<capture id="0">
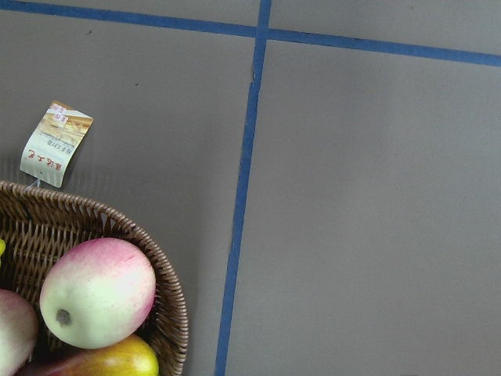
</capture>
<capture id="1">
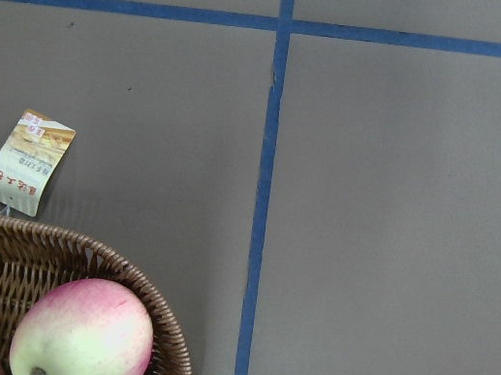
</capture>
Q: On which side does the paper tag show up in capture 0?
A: left
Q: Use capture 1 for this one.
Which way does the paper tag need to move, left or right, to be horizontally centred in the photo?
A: right
